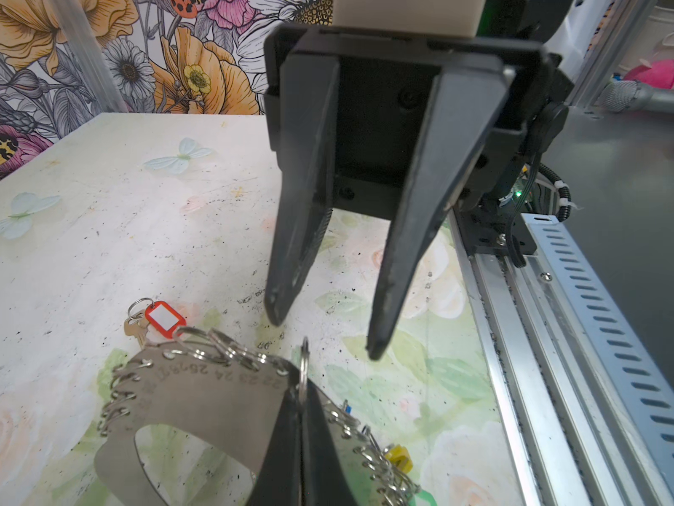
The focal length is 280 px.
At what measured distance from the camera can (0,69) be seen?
0.417 meters

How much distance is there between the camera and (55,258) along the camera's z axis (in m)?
0.305

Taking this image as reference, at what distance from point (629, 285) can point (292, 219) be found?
38.6 centimetres

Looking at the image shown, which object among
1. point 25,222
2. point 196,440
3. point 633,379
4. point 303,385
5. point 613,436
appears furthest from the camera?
point 25,222

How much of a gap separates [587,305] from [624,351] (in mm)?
42

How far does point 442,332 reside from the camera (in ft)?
0.895

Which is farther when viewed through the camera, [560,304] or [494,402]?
[560,304]

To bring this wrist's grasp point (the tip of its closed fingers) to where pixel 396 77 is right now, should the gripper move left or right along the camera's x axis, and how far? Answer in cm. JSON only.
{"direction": "right", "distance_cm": 3.2}

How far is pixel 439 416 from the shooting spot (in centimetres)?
22.8

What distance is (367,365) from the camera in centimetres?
24.8

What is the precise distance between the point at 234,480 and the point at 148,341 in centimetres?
13.7

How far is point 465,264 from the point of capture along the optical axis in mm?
332

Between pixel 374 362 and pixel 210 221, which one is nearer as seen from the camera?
pixel 374 362

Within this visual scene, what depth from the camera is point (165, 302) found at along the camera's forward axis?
0.276m

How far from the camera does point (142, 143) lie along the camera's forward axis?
0.491 metres

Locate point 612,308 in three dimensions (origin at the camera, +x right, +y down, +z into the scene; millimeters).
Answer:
(251, 47, 299)

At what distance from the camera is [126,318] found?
0.261m

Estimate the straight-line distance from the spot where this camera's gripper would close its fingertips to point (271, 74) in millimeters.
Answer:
120

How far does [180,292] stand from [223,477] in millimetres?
167

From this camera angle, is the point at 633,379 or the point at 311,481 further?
the point at 633,379

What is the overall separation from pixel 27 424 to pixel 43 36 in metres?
0.688

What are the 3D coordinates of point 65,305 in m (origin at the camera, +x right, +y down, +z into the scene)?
(-0.286, 0.052, 0.266)

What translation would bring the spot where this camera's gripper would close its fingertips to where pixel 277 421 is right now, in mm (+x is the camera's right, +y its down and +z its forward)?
(-4, -5, -17)

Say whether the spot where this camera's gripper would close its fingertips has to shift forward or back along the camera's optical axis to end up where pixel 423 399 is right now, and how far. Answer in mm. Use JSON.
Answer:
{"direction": "forward", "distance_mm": 140}

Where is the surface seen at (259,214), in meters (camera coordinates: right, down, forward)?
(-0.106, -0.048, 0.369)

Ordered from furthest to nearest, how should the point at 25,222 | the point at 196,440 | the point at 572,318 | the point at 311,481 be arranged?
the point at 25,222
the point at 572,318
the point at 196,440
the point at 311,481

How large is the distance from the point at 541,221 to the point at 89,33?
0.902 meters
